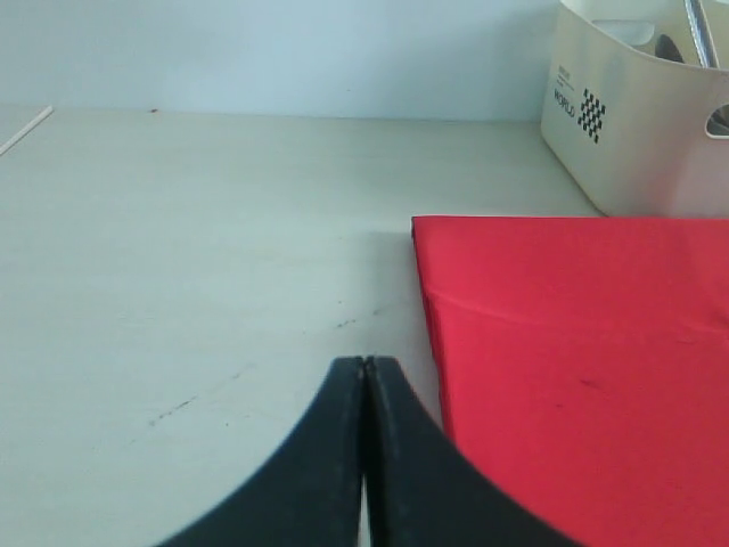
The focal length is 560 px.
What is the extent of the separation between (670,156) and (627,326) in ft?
0.488

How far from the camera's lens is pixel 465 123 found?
66.0cm

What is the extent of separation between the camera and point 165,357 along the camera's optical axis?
0.353 m

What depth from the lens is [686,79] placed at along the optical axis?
0.397 metres

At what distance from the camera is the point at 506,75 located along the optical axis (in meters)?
0.633

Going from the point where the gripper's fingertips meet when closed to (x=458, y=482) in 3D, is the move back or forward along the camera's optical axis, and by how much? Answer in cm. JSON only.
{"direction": "back", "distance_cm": 4.7}

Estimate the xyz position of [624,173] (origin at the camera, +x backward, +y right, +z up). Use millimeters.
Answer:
(-462, 214, 61)

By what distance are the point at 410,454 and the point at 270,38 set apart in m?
0.602

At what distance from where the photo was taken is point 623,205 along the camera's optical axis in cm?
47.6

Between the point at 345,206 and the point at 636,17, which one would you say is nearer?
the point at 345,206

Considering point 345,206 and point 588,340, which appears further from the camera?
point 345,206

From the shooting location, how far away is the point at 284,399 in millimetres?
328

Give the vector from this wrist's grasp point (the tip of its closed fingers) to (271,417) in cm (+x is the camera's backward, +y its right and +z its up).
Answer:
(-19.8, -5.3, -6.4)

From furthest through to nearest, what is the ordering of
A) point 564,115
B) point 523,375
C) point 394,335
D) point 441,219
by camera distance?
point 564,115 → point 441,219 → point 394,335 → point 523,375

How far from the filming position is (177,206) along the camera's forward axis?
0.497m

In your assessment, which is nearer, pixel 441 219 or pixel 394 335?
pixel 394 335

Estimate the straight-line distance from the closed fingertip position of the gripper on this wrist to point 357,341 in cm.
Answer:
25.0

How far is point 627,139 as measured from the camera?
1.478 ft

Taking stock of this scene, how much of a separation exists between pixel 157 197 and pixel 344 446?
1.539 feet

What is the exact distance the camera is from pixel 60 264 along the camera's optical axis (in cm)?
42.6

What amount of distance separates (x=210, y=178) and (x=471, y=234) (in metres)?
0.260

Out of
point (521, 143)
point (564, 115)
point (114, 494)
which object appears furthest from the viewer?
point (521, 143)

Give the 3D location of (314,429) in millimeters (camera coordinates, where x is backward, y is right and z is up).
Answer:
(-86, -7, -28)

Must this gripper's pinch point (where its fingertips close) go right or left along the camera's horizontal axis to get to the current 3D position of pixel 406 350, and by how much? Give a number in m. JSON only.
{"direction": "right", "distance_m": 0.026}

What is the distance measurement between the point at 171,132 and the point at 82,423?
0.383 meters

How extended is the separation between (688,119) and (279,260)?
0.320m

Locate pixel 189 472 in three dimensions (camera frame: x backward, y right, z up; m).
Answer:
(-0.290, -0.089, -0.115)
